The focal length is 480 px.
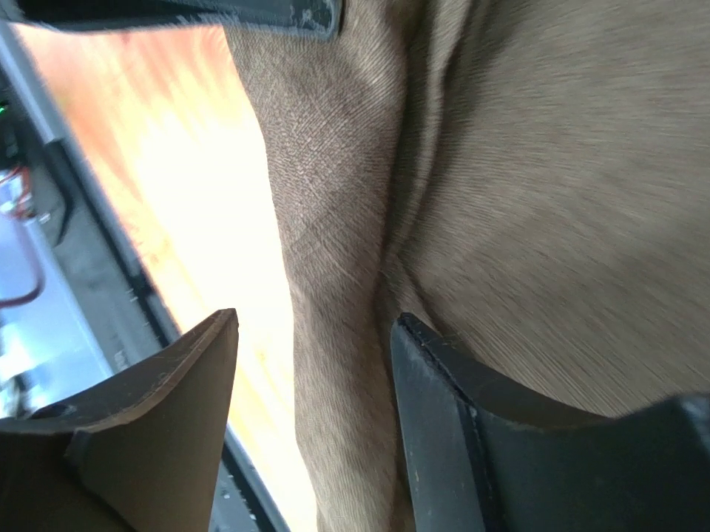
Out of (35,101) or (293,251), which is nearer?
(293,251)

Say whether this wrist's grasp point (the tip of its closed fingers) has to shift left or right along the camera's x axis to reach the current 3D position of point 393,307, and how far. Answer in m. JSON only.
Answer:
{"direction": "right", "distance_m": 0.027}

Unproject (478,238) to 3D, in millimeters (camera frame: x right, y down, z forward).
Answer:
(37, -8, 146)

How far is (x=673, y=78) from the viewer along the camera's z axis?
106 mm

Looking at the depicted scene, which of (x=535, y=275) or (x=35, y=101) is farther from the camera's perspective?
(x=35, y=101)

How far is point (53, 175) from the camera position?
35.1cm

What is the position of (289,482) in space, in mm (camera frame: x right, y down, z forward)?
(-38, 123, 268)

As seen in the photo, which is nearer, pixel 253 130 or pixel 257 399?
pixel 253 130

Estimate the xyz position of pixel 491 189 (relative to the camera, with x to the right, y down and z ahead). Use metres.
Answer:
(0.039, -0.022, 0.139)

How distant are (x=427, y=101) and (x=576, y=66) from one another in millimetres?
40

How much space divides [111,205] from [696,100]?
0.325 metres

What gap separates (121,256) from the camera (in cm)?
34.1

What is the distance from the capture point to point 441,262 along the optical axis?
158 mm

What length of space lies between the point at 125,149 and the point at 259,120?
15.0cm

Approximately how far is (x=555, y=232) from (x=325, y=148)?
73mm

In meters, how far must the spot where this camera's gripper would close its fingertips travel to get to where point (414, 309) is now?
0.039

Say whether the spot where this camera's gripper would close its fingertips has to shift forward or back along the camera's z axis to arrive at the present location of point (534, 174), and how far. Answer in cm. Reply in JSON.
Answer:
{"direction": "back", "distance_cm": 1.8}

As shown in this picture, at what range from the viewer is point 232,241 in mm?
232

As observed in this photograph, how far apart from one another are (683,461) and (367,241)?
128 mm

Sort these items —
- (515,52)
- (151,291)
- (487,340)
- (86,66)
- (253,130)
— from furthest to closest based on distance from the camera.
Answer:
1. (151,291)
2. (86,66)
3. (253,130)
4. (487,340)
5. (515,52)

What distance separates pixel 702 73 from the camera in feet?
0.338

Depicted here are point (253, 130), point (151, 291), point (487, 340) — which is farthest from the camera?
point (151, 291)

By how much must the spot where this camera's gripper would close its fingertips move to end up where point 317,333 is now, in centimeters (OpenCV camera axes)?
(-0.1, 0.8, 2.6)

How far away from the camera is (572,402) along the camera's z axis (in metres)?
0.144

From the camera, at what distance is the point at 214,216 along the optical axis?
0.237 metres

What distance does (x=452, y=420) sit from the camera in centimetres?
8.1

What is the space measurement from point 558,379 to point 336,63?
11.5 cm
